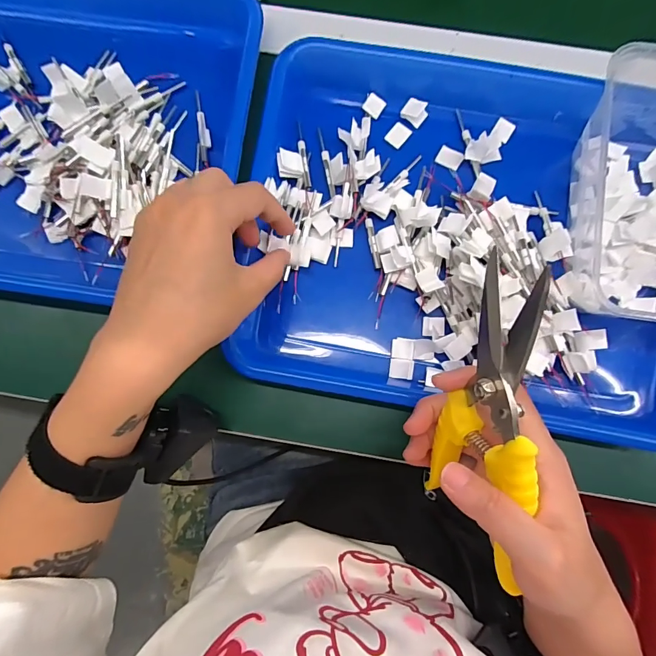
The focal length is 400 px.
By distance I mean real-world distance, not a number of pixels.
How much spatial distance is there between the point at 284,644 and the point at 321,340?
192mm

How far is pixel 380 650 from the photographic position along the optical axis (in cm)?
20.4

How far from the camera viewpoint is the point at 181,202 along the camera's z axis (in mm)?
213

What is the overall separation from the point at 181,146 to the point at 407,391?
25.0 cm

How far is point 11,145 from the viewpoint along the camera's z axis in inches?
13.06

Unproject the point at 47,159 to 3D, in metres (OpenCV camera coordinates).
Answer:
(-0.205, -0.119, 0.312)

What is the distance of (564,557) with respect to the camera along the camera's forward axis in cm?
16.2

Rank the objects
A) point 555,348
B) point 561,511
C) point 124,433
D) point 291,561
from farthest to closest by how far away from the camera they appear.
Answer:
point 291,561
point 555,348
point 124,433
point 561,511

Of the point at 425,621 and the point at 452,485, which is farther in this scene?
the point at 425,621

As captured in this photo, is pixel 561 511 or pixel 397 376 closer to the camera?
pixel 561 511

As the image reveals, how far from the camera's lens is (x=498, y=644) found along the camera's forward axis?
0.237 m

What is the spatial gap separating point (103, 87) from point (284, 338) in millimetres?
222

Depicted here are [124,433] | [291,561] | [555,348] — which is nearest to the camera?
[124,433]

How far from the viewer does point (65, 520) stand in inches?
9.44

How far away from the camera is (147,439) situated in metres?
0.247

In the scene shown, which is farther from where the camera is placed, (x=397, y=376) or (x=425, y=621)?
(x=397, y=376)

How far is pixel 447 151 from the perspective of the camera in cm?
32.2

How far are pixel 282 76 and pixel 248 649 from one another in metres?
0.368

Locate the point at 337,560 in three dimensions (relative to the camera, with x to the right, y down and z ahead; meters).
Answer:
(0.008, 0.197, 0.311)

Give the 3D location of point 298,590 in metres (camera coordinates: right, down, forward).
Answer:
(-0.022, 0.189, 0.263)

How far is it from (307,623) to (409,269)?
9.35 inches

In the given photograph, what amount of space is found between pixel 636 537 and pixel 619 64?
68.7cm

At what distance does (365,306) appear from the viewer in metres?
0.305
